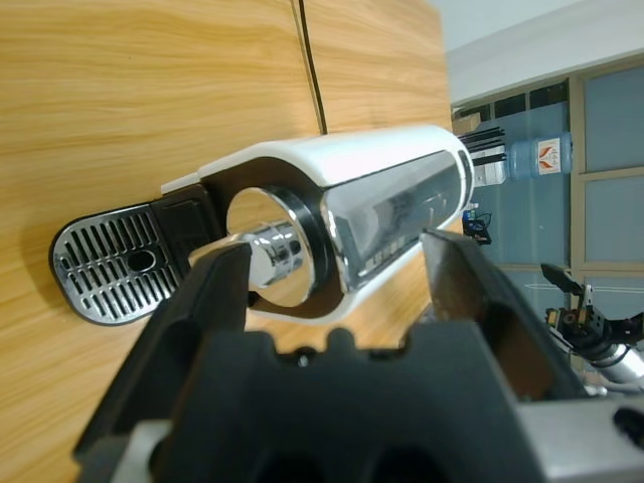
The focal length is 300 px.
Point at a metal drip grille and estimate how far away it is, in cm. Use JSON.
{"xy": [115, 272], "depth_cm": 22.5}
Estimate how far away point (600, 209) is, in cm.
221.1
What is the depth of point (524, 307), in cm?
7.3
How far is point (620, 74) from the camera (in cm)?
191.4
